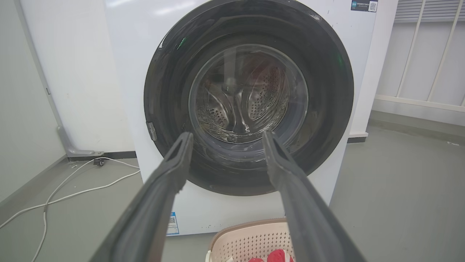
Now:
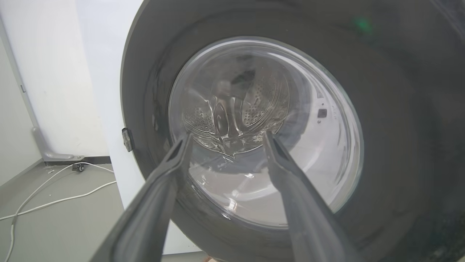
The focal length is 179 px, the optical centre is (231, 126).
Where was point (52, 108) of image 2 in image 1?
[74, 108]
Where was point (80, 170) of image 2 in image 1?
[100, 164]
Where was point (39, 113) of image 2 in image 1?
[62, 113]
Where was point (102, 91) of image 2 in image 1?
[129, 90]
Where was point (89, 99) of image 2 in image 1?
[107, 99]
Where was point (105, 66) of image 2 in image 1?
[131, 69]
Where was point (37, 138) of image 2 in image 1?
[61, 135]
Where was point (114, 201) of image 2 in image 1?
[133, 191]
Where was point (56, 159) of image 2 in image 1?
[79, 155]
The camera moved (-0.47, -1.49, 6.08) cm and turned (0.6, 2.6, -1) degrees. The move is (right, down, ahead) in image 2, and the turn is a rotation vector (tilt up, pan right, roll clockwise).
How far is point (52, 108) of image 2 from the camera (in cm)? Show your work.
Match in image 1: (74, 108)
Lens distortion: too large to triangulate
Depth by eye ≈ 89.2 cm
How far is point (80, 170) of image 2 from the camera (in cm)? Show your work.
Match in image 1: (100, 164)
Lens distortion: small
Without the rotation = (100, 164) rotated by (-0.6, -2.6, 1) degrees = (86, 165)
Parallax in x = 86 − 80 = 6 px, too small to triangulate
Depth by eye ≈ 98.5 cm
